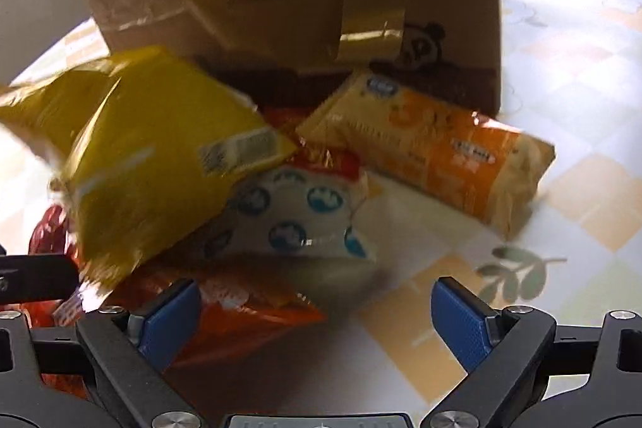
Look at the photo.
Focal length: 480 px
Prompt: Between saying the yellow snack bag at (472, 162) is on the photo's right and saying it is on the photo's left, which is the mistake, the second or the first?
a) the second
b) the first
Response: a

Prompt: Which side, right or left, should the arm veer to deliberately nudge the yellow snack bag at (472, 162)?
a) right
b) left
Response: a

